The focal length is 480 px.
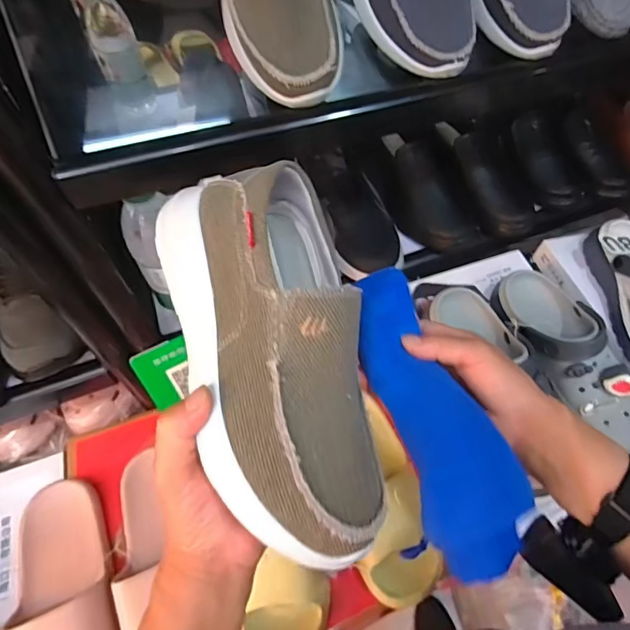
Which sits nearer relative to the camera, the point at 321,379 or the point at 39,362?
the point at 321,379

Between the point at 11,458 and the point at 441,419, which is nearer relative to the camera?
the point at 441,419

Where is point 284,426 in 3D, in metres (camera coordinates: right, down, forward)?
(-0.014, 0.061, 0.287)

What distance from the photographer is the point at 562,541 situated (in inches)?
13.13

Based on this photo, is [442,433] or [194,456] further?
[442,433]

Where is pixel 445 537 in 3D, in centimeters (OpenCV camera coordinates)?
(8.8, 14.2, 32.3)

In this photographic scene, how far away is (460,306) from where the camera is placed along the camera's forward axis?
2.033ft

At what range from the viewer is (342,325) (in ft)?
0.99

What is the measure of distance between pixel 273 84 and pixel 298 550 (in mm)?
341

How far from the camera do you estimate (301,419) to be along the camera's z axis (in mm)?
294

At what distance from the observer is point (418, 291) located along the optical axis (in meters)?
0.68

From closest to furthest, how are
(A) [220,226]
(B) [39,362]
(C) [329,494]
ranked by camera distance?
(C) [329,494], (A) [220,226], (B) [39,362]

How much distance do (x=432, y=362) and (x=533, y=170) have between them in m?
0.50

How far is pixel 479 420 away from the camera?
1.087 ft

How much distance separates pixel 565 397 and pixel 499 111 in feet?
1.48

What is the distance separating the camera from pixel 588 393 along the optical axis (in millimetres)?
521

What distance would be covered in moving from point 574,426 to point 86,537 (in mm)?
552

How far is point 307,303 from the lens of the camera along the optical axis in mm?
295

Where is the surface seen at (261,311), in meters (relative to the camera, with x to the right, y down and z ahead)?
(-0.030, -0.004, 0.301)

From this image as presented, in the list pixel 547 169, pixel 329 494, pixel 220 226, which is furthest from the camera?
pixel 547 169

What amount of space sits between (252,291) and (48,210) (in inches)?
8.07

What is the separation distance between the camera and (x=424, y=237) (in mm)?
675

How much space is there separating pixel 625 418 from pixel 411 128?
50.4 cm
